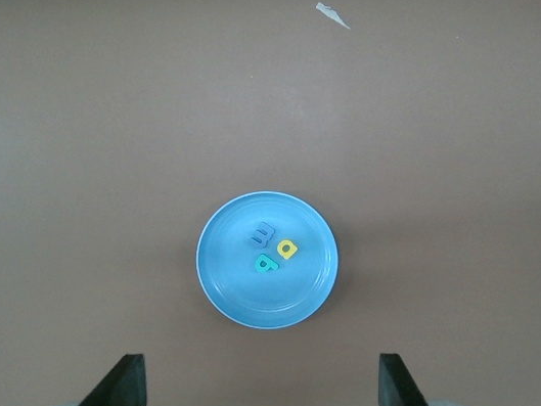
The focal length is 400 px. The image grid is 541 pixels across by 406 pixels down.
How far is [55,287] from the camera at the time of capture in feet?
1.95

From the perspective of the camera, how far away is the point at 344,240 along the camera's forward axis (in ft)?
1.86

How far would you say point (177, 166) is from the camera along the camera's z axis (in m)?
0.57

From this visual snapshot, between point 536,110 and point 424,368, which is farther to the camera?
point 424,368

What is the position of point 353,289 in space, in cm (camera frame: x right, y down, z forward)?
(12.2, 12.8, 57.4)

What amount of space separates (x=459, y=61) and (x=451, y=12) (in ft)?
0.22

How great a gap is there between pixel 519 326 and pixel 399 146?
0.33 m

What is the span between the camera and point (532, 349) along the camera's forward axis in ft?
1.87

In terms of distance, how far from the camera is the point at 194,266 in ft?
1.91

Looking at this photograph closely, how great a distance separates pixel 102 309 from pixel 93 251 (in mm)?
89

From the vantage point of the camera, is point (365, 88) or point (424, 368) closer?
point (365, 88)

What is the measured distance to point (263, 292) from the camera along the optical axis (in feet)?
1.88

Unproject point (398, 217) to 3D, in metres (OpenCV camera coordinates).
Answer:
(0.183, 0.021, 0.560)

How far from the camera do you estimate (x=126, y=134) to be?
1.858 ft

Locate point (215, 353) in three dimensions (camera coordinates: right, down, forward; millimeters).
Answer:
(-83, 226, 593)

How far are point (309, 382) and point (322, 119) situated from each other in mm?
392

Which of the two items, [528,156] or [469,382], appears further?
[469,382]

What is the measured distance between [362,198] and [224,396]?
0.36 m

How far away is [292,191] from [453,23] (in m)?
0.32

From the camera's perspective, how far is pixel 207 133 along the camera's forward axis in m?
0.56

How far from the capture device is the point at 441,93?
54.0cm
